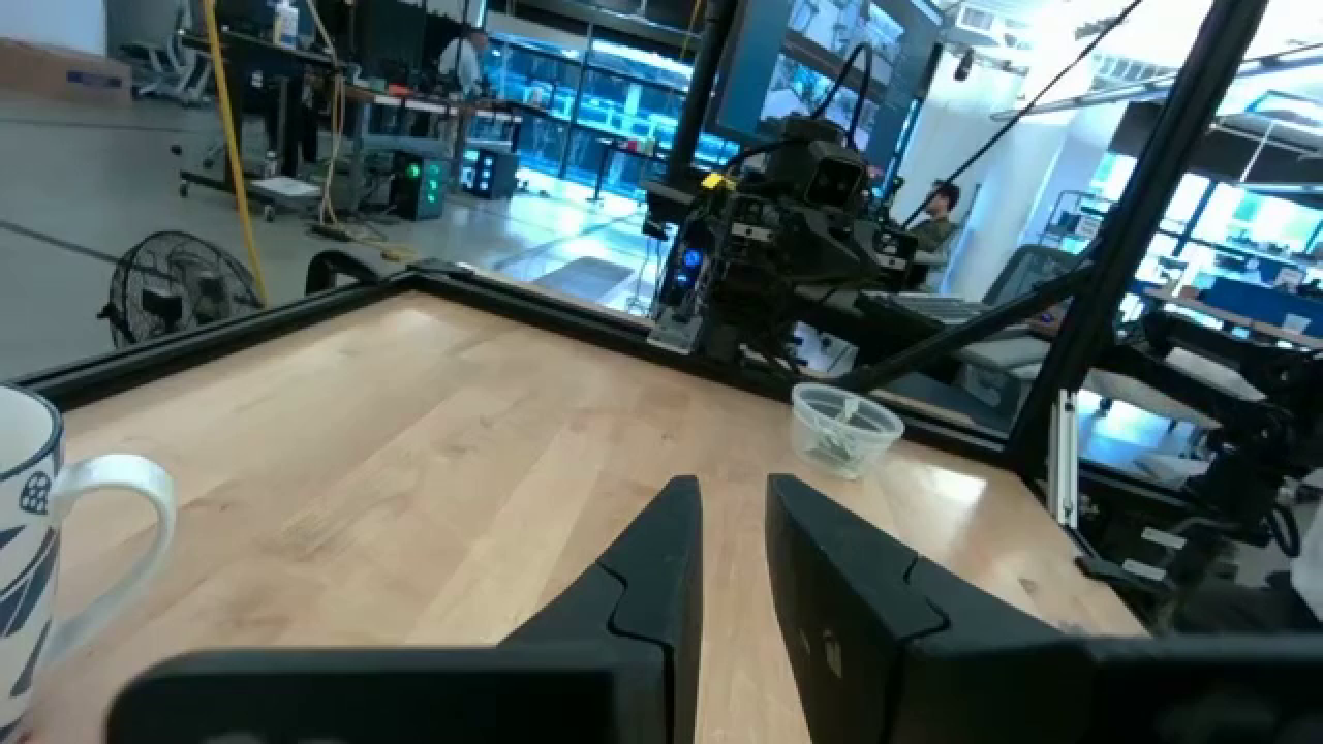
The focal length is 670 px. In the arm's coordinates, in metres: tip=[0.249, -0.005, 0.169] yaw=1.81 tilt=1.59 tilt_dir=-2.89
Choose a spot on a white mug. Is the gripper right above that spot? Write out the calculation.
White mug: pixel (44, 484)
Spot straight below the gripper: below the image
Error right in the image ≈ -0.177 m
Error up in the image ≈ 0.077 m
Image right, in the arm's axes = (cos(yaw), sin(yaw)) = (cos(1.81), sin(1.81)) = (-0.237, 0.972)
Image up, in the arm's axes = (-sin(yaw), cos(yaw)) = (-0.972, -0.237)
Move = error right × image right + error up × image up = -0.177 × (-0.237, 0.972) + 0.077 × (-0.972, -0.237) = (-0.033, -0.190) m
New position = tip + move = (0.249, -0.005) + (-0.033, -0.190) = (0.216, -0.195) m
Distance to move = √((-0.033)² + (-0.190)²) = 0.193 m
Lined up (within 0.02 m)? 0.193 ≥ 0.02, so no
